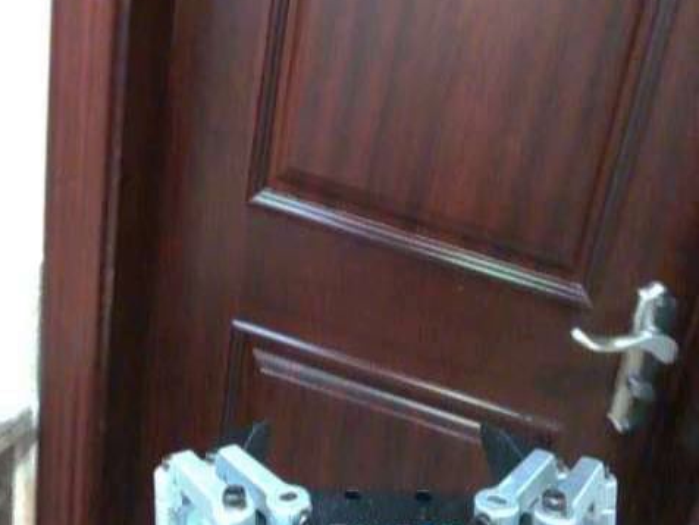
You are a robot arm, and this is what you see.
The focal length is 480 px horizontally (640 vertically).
In this image, the depth of the spot at pixel (668, 394) is roughly 0.57 m.
In this image, the depth of the spot at pixel (527, 372) is roughly 0.59 m.
In this image, the depth of the spot at pixel (658, 297) is roughly 0.56 m.
In this image, the depth of the spot at pixel (561, 24) is roughly 0.53 m.
In this image, the depth of the spot at pixel (34, 91) is roughly 0.53 m.
